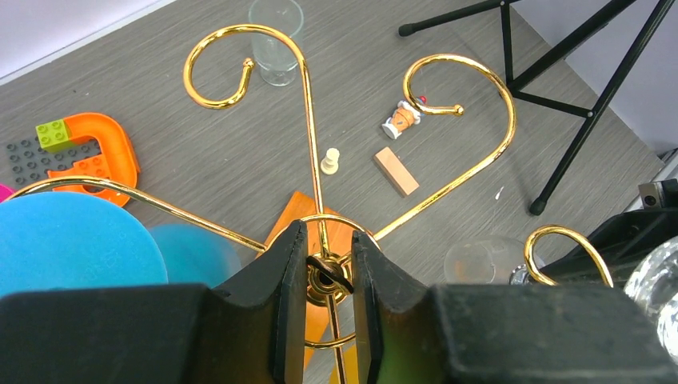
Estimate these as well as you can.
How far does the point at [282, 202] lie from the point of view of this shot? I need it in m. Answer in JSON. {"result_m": 0.48}
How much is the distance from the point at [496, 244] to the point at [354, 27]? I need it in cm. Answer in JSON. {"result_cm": 41}
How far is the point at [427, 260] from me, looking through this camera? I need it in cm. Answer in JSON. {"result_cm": 49}
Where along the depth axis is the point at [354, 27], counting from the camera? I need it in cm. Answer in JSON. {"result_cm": 57}
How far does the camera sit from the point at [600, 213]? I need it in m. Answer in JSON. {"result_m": 0.55}
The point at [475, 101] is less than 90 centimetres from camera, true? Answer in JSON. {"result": true}
